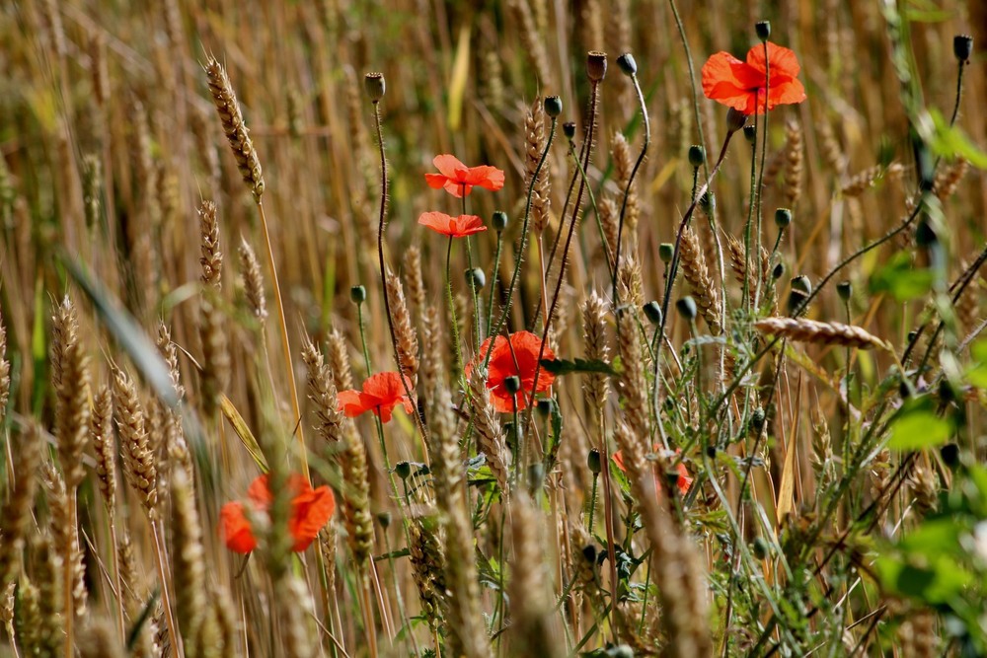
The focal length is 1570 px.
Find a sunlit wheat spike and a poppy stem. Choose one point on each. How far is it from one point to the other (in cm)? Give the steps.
Sunlit wheat spike: pixel (235, 126), depth ~ 96.6 cm
Poppy stem: pixel (380, 257), depth ~ 96.6 cm
Difference across the image ~ 12.0 cm
Depth difference = 96.6 - 96.6 = 0.0 cm
Distance = sqrt(difference across the image**2 + depth difference**2) = sqrt(12.0**2 + 0.0**2) = 12.0 cm
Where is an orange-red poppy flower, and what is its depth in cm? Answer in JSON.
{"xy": [260, 502], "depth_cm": 89.9}
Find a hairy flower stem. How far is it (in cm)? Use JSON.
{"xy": [569, 243], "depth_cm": 98.4}
